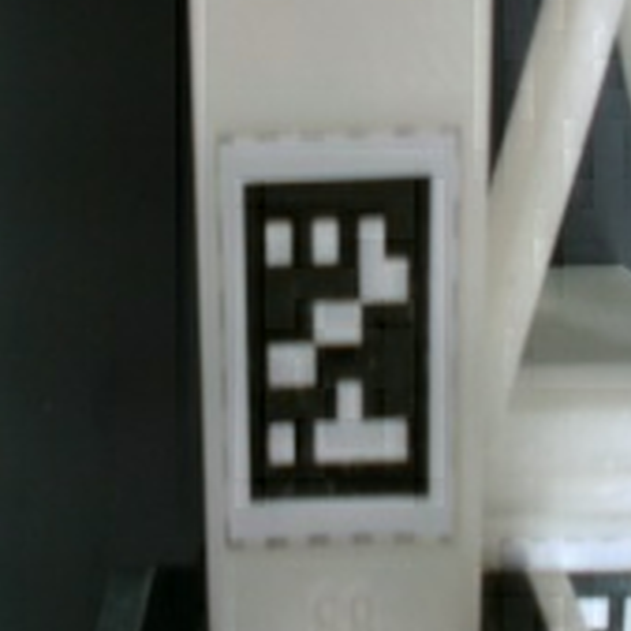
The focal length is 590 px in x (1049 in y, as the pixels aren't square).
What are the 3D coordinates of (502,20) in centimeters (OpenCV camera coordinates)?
(5.3, -4.8, 17.0)

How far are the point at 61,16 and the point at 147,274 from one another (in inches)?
1.94

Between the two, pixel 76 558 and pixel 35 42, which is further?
pixel 76 558

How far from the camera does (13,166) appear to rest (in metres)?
0.179

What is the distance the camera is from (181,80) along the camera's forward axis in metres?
0.174

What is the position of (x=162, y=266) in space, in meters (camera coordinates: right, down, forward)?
(-0.047, -0.008, 0.181)

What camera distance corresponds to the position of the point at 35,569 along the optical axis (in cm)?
19.5

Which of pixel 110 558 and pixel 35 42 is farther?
pixel 110 558

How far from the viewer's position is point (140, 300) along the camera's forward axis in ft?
0.600

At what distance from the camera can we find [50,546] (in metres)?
0.194

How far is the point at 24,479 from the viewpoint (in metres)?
0.191

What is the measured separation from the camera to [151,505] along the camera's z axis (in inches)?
7.54

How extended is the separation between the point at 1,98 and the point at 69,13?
1.02 inches

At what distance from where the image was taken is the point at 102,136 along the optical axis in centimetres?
17.7

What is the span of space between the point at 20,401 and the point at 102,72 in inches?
2.59

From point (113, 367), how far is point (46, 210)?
3.4 centimetres

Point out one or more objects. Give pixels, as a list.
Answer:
- upright panel [334, 69]
